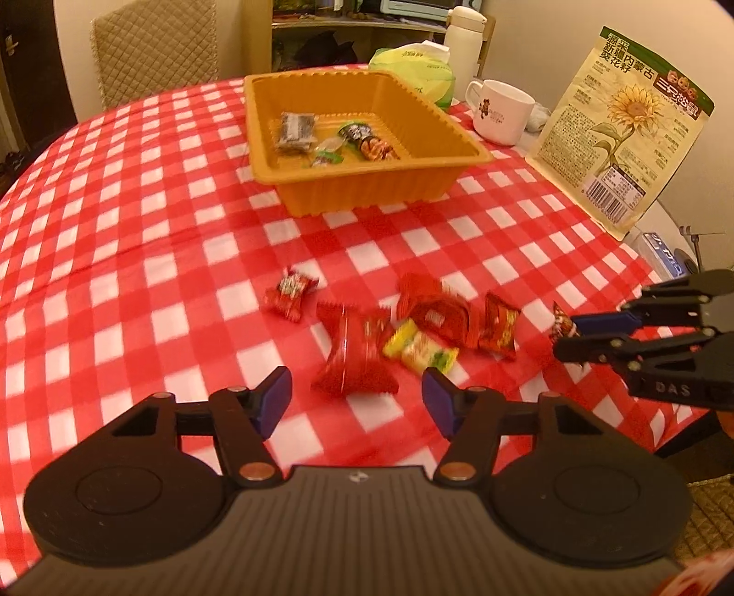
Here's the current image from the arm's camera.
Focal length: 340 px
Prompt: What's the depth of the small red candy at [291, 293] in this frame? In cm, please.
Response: 23.6

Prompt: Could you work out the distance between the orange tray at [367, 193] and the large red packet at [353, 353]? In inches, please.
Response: 6.3

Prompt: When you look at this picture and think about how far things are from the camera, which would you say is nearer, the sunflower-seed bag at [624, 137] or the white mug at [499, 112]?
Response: sunflower-seed bag

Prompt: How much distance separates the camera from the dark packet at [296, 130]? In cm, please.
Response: 36.6

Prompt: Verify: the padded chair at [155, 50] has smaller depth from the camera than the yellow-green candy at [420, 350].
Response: no

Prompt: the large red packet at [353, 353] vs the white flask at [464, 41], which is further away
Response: white flask

